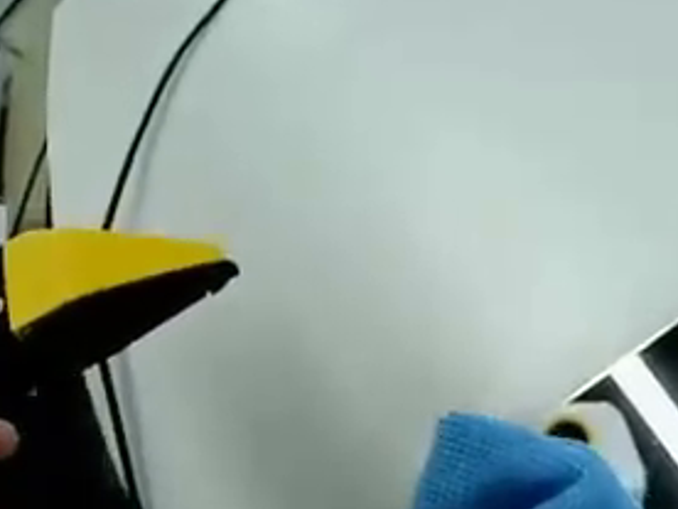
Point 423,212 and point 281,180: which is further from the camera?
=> point 281,180
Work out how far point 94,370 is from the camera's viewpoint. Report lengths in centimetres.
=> 20.5
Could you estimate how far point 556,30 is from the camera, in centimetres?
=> 17.0
